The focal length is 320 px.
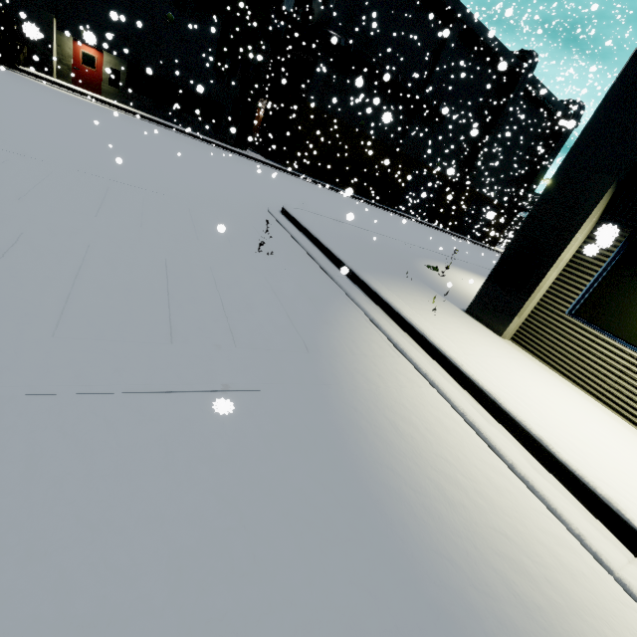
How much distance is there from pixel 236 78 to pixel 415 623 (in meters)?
28.4

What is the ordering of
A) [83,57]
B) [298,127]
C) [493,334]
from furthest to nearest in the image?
[298,127], [83,57], [493,334]

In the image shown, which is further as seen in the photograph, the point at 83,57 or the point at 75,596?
the point at 83,57

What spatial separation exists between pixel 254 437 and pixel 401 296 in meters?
4.26

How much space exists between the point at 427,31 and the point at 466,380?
3312cm

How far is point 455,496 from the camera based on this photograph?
2494mm

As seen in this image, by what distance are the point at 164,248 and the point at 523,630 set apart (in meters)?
5.10

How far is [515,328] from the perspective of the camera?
5848mm

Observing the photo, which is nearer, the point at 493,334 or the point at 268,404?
the point at 268,404

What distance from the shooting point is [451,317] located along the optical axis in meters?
5.88

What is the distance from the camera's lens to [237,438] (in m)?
2.22

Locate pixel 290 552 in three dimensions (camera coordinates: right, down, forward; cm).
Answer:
(-15, 126, 172)

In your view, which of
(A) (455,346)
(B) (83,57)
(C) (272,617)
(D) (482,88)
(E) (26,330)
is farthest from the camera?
(D) (482,88)

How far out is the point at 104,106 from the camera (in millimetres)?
18312

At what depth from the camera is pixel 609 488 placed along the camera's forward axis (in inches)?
111

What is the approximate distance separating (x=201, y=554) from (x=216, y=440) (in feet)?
2.23

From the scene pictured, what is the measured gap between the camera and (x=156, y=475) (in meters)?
1.81

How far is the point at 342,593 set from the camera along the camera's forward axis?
1.63m

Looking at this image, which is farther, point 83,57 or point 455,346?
point 83,57

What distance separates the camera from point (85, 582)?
4.38 feet

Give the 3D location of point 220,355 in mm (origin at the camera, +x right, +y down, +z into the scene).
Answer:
(-899, 342, 2922)

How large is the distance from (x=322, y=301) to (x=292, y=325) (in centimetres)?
117

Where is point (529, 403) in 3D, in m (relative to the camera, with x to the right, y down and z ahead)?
(2.54, 1.03, 3.84)
